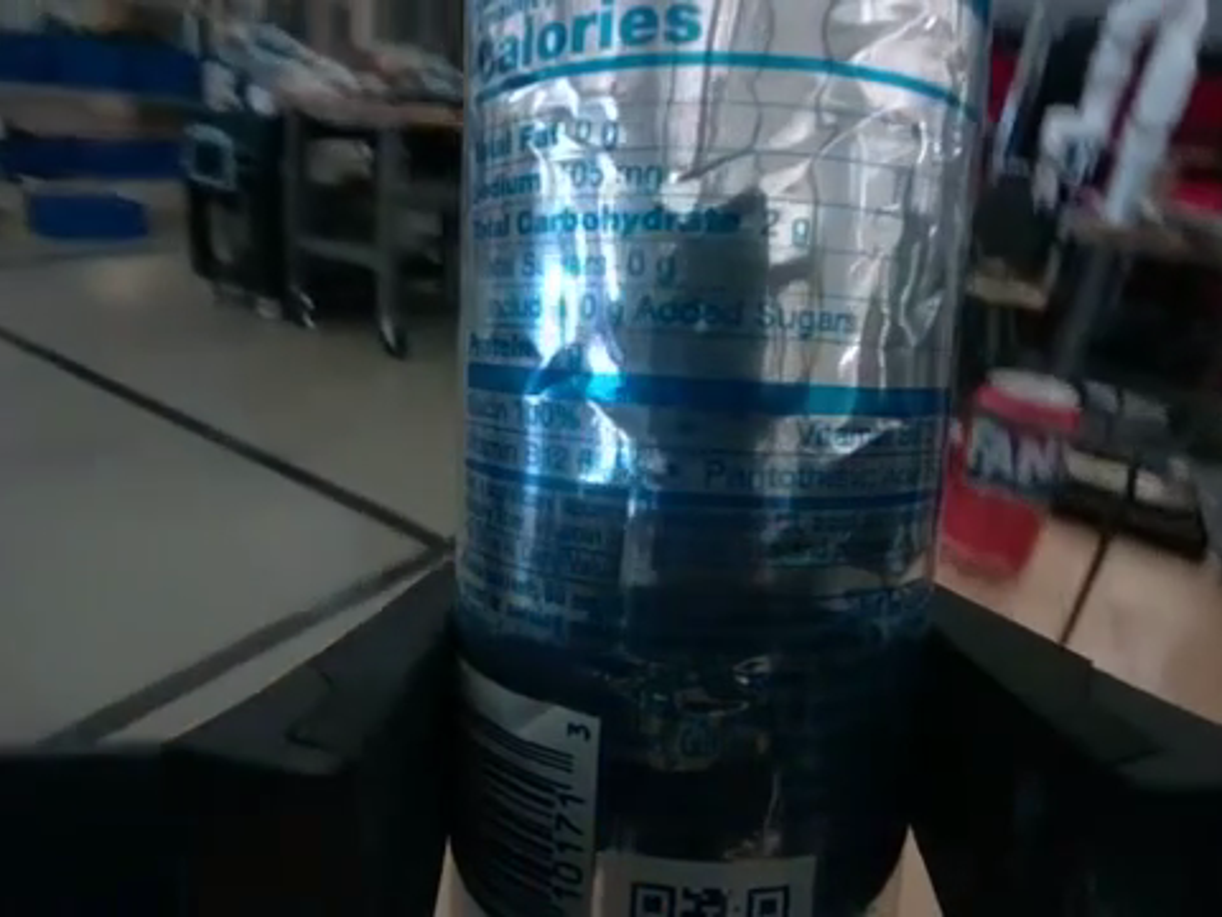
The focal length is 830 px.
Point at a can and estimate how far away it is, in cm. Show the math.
Location: (1004, 459)
Edge pixels: (974, 572), (1030, 374)
Apparent size = sqrt((1030 - 974)^2 + (572 - 374)^2) = 206 px
Physical size: about 13.1 cm
Distance from the camera = focal length * physical size / apparent size = 830 * 13.1 / 206 = 52.8 cm
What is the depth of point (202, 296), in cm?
390.8
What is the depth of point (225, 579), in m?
1.845
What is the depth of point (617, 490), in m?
0.068
